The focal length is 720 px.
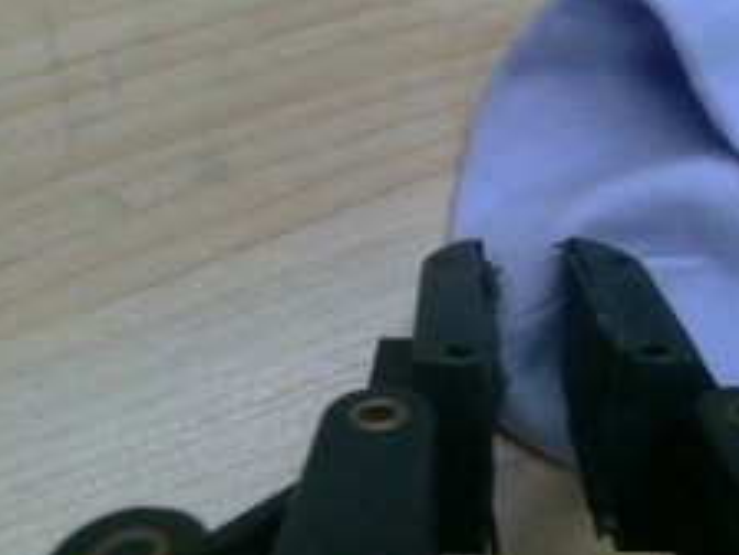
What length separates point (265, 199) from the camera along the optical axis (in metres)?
0.122

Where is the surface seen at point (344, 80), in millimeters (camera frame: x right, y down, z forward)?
(-4, -35, 129)

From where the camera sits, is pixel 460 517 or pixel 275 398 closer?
pixel 460 517

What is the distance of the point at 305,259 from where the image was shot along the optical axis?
11.8 cm

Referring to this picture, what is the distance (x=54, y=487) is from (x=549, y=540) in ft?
0.234

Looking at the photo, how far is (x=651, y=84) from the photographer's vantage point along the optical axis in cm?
9.9

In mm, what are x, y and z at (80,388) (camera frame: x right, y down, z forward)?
(-43, 16, 113)

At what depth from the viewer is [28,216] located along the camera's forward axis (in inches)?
4.82

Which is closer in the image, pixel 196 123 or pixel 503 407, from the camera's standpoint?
pixel 503 407

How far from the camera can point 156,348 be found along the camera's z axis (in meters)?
0.114

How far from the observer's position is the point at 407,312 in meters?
0.115

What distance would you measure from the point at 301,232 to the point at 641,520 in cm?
6.9

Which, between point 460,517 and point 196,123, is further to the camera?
point 196,123

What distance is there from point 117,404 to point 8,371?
17 mm

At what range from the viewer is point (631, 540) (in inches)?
2.93

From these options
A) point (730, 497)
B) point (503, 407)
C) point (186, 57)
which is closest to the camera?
point (730, 497)

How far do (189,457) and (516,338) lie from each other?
51 millimetres

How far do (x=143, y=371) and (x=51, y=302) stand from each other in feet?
0.062

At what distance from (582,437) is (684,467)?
0.015m

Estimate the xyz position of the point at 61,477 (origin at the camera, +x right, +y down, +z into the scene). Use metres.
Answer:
(-0.044, 0.029, 0.109)

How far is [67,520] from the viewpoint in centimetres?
10.7

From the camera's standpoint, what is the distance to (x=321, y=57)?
13.1 centimetres

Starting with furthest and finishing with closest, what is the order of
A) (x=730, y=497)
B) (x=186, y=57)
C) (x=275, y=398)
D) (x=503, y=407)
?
(x=186, y=57) > (x=275, y=398) > (x=503, y=407) > (x=730, y=497)
